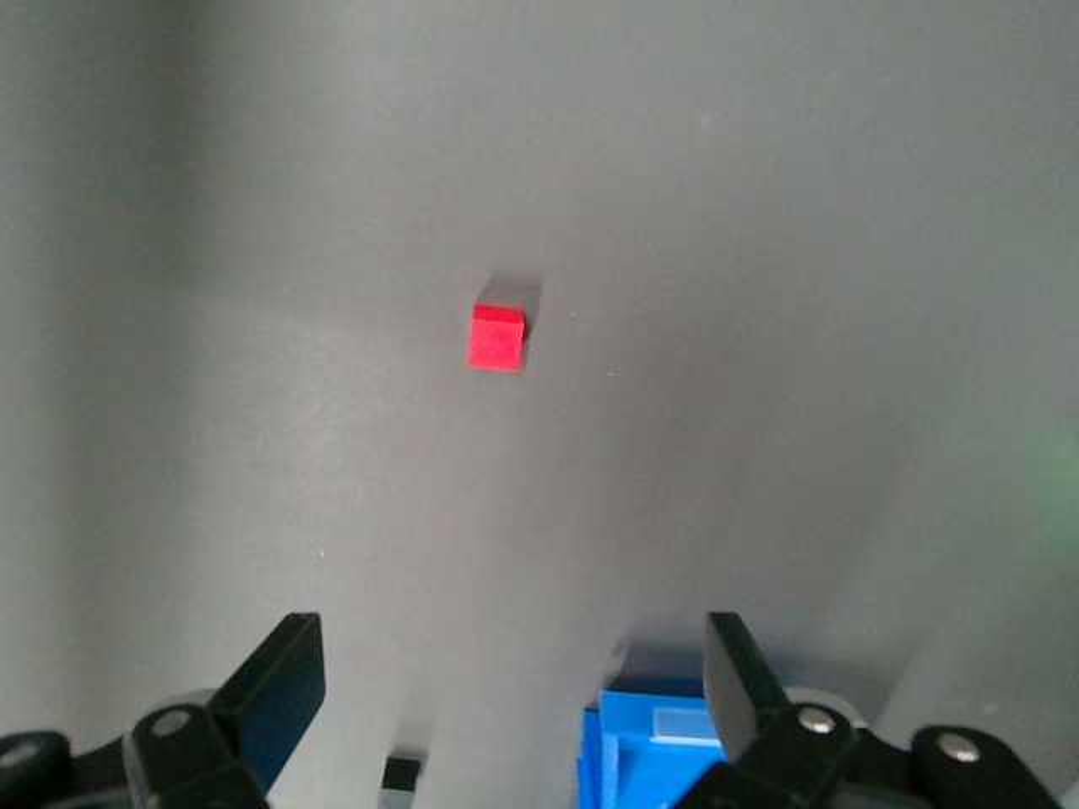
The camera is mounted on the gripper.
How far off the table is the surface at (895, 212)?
Approximately 0.0cm.
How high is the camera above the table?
Approximately 46.5cm.
